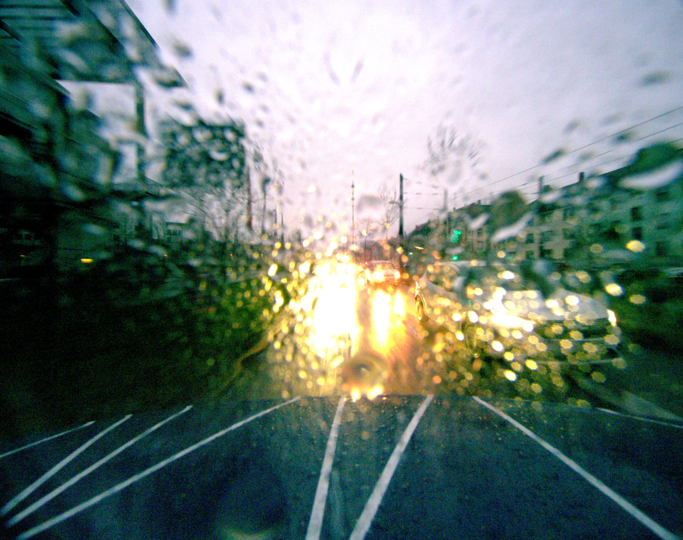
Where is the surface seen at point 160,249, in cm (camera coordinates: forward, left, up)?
(1922, 1333, 152)

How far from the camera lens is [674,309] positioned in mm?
6845

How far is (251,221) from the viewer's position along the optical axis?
1789 cm

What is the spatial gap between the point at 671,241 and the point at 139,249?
5094cm

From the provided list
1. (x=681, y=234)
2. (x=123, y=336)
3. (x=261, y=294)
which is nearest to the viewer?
(x=123, y=336)

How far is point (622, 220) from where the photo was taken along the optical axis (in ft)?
107

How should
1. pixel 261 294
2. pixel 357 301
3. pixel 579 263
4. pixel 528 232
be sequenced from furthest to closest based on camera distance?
pixel 528 232 → pixel 579 263 → pixel 261 294 → pixel 357 301

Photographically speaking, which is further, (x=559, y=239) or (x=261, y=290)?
(x=559, y=239)

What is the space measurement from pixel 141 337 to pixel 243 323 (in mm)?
1983

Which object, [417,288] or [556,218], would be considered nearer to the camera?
[417,288]

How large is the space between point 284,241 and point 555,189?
50.8 m

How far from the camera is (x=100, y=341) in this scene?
4.87 meters

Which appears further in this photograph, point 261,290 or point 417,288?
point 261,290

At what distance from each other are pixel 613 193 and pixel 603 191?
164cm

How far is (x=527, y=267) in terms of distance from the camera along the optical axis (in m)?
34.8

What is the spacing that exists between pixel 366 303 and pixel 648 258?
4074 cm

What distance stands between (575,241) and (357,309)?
46.5 m

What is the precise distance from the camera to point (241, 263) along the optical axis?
2641 inches

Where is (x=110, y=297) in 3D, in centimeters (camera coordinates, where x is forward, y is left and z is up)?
(1227, 1082, -127)

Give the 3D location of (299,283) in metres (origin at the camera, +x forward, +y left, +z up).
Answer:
(18.01, 2.87, -0.90)

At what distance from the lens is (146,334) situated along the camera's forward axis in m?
5.36

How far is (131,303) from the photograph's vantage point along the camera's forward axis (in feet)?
34.6

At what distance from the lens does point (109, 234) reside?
55.6 ft
